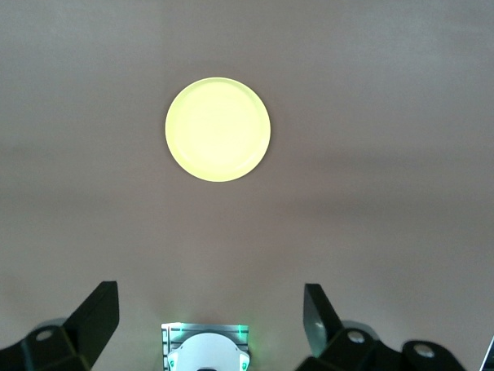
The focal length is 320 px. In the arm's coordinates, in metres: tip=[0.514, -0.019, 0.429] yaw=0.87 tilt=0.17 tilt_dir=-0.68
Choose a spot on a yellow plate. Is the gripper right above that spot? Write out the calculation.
Yellow plate: pixel (218, 130)
Going straight down, the gripper lands at: (225, 143)
Gap right in the picture ≈ -0.013 m
Gap up in the picture ≈ 0.023 m
Picture right, in the arm's axes = (cos(yaw), sin(yaw)) = (cos(0.87), sin(0.87)) = (0.645, 0.764)
Picture up, in the arm's axes = (-sin(yaw), cos(yaw)) = (-0.764, 0.645)
Move = gap right · picture right + gap up · picture up = -0.013 · (0.645, 0.764) + 0.023 · (-0.764, 0.645) = (-0.026, 0.005) m
Target = tip + move = (0.514, -0.019) + (-0.026, 0.005) = (0.488, -0.014) m
Distance to move = √((-0.026)² + 0.005²) = 0.026 m
Lined up (within 0.02 m)? 0.026 ≥ 0.02, so no
